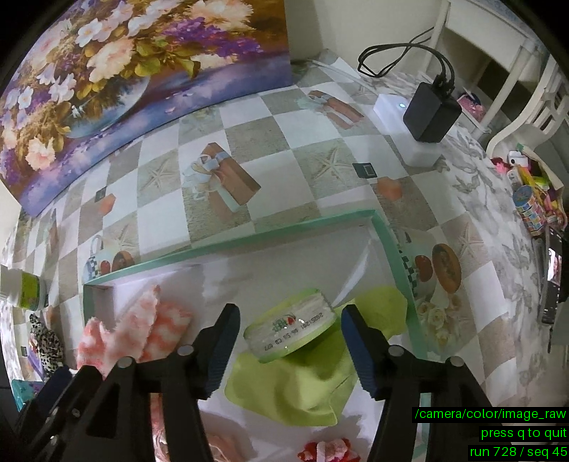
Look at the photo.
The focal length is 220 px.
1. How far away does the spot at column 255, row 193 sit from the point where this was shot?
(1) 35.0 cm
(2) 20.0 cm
(2)
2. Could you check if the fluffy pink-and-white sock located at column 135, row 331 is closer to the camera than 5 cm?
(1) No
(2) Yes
(1)
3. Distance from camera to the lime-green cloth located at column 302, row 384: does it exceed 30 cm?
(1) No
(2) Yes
(1)
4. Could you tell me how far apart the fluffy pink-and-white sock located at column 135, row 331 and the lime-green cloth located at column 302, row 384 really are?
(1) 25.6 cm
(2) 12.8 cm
(2)
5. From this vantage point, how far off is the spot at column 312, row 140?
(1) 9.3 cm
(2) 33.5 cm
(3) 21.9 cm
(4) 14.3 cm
(3)
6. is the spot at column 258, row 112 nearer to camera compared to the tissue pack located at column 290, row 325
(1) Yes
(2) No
(2)
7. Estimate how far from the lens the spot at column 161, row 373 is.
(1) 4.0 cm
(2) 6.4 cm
(2)
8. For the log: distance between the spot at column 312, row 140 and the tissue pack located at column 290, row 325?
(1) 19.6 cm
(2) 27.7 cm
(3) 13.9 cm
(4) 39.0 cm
(1)
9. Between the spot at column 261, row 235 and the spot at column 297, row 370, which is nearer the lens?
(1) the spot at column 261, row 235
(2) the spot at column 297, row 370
(2)
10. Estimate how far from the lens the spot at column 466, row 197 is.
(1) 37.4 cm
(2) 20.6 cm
(2)
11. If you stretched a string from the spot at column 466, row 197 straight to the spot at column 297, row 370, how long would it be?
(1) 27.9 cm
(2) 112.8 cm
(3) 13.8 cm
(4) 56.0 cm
(1)
